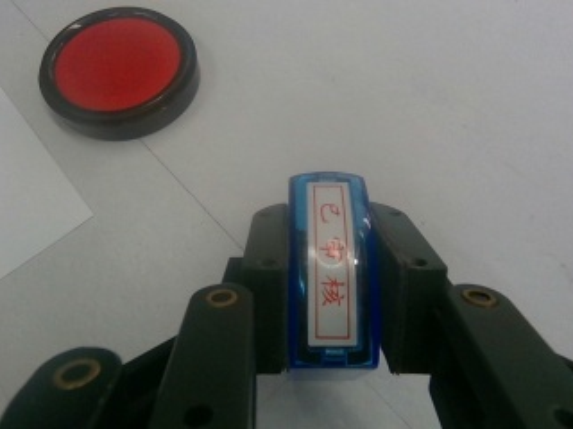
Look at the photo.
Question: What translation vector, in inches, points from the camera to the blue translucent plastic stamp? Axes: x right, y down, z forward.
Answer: [0.4, 0.4, 3.4]

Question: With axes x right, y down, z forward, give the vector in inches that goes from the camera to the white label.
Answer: [0.4, 0.6, 3.4]

